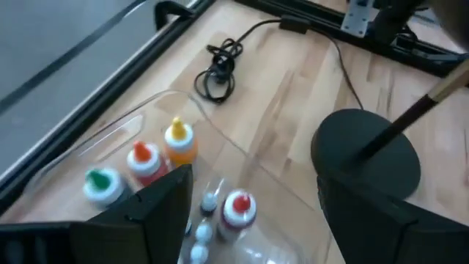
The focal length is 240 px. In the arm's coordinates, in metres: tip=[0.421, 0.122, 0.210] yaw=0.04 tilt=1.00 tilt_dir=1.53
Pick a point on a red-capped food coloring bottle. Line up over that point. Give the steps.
Red-capped food coloring bottle: at (238, 205)
Going straight down, the gripper lands at: (224, 257)
Error right in the picture ≈ 0.003 m
Error up in the picture ≈ 0.022 m
Picture right, in the arm's axes = (cos(yaw), sin(yaw)) = (cos(0.04), sin(0.04)) = (0.999, 0.040)
Picture up, in the arm's axes = (-sin(yaw), cos(yaw)) = (-0.040, 0.999)
Move = error right × picture right + error up × picture up = 0.003 × (0.999, 0.040) + 0.022 × (-0.040, 0.999) = (0.002, 0.022) m
New position = tip + move = (0.421, 0.122) + (0.002, 0.022) = (0.423, 0.144) m
Distance to move = √(0.002² + 0.022²) = 0.022 m
Lined up already (within 0.02 m)? 0.022 ≥ 0.02, so no
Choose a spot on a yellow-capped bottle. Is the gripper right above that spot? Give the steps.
Yellow-capped bottle: at (179, 138)
Going straight down, the gripper lands at: (224, 257)
Error right in the picture ≈ -0.054 m
Error up in the picture ≈ 0.083 m
Picture right, in the arm's axes = (cos(yaw), sin(yaw)) = (cos(0.04), sin(0.04)) = (0.999, 0.040)
Picture up, in the arm's axes = (-sin(yaw), cos(yaw)) = (-0.040, 0.999)
Move = error right × picture right + error up × picture up = -0.054 × (0.999, 0.040) + 0.083 × (-0.040, 0.999) = (-0.057, 0.081) m
New position = tip + move = (0.421, 0.122) + (-0.057, 0.081) = (0.364, 0.203) m
Distance to move = √((-0.057)² + 0.081²) = 0.099 m
Lined up (within 0.02 m)? 0.099 ≥ 0.02, so no
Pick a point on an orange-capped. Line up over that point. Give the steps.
Orange-capped: at (142, 152)
Going straight down, the gripper lands at: (224, 257)
Error right in the picture ≈ -0.084 m
Error up in the picture ≈ 0.061 m
Picture right, in the arm's axes = (cos(yaw), sin(yaw)) = (cos(0.04), sin(0.04)) = (0.999, 0.040)
Picture up, in the arm's axes = (-sin(yaw), cos(yaw)) = (-0.040, 0.999)
Move = error right × picture right + error up × picture up = -0.084 × (0.999, 0.040) + 0.061 × (-0.040, 0.999) = (-0.086, 0.058) m
New position = tip + move = (0.421, 0.122) + (-0.086, 0.058) = (0.335, 0.180) m
Distance to move = √((-0.086)² + 0.058²) = 0.104 m
Lined up already (within 0.02 m)? 0.104 ≥ 0.02, so no
